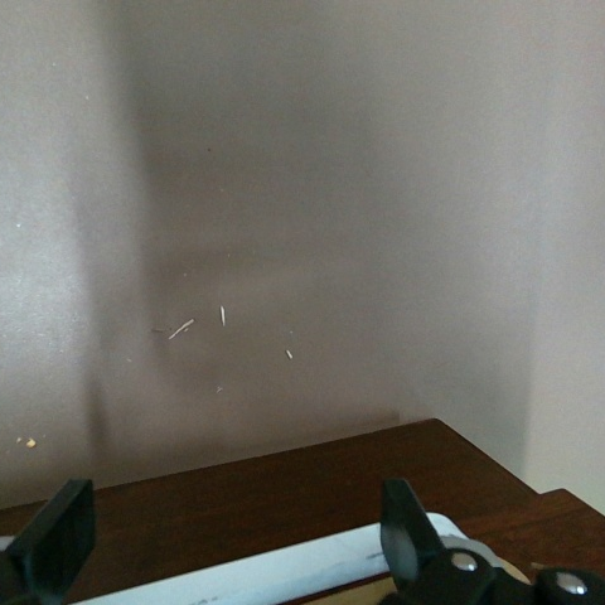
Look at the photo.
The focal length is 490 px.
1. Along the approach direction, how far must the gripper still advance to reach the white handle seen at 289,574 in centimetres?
1.8 cm
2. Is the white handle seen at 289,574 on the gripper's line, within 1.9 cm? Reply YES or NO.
NO
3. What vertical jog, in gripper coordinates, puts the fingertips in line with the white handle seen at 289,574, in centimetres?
down: 4.2 cm
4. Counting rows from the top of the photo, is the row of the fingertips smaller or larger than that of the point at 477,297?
larger
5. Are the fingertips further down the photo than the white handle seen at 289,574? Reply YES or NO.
NO
